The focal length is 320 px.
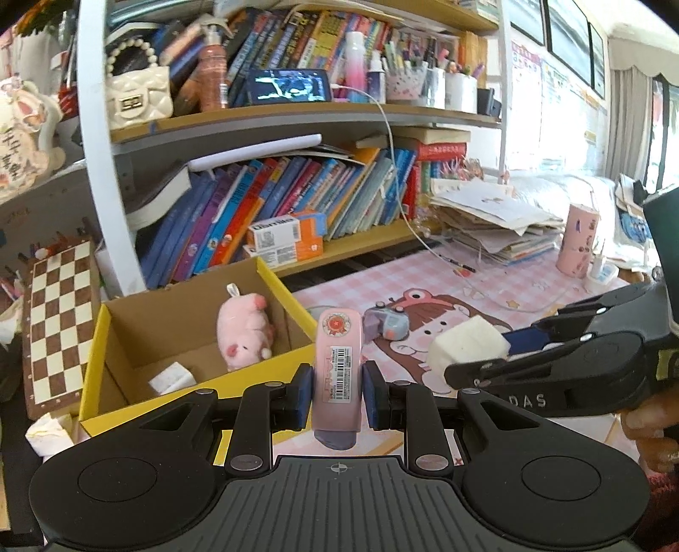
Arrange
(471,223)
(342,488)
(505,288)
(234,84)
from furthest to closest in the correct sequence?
1. (471,223)
2. (505,288)
3. (234,84)
4. (342,488)

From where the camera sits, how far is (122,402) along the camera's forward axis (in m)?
0.294

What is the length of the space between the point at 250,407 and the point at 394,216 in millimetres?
727

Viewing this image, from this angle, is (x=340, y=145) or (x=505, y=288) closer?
(x=505, y=288)

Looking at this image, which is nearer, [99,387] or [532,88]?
[99,387]

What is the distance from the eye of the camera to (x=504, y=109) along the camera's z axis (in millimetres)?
686

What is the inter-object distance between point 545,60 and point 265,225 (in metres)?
1.868

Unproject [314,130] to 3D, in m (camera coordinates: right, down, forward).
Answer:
(-0.065, -0.400, 0.708)

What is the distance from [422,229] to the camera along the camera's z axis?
709 millimetres

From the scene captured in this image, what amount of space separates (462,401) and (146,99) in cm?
49.1

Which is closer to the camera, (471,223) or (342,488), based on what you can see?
(342,488)

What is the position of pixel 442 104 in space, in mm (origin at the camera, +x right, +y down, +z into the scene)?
(222, -411, 577)

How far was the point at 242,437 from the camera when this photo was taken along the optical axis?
69 mm

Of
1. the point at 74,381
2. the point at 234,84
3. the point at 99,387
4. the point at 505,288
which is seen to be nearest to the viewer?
the point at 99,387

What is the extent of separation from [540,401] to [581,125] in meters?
2.718

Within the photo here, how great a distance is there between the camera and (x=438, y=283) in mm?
588

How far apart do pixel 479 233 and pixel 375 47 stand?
46.8 centimetres

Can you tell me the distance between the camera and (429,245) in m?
0.768

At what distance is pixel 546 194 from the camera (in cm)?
118.7

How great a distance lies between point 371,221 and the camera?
2.366 feet

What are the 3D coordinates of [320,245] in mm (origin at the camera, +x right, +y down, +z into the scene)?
(-39, -91, 604)

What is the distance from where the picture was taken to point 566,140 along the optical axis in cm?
158.0

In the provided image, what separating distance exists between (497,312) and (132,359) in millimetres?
589
